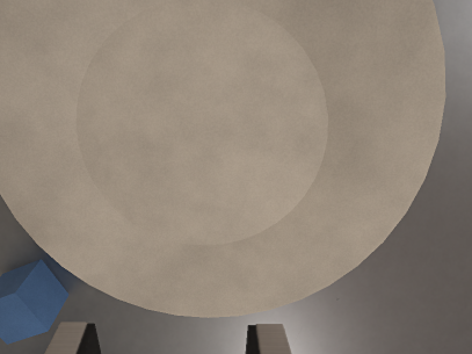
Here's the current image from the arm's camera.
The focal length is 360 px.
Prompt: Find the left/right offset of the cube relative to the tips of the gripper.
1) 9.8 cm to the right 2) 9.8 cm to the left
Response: 2

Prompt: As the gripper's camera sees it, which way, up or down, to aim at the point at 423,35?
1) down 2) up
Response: 2

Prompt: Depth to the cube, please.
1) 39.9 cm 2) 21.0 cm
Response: 2

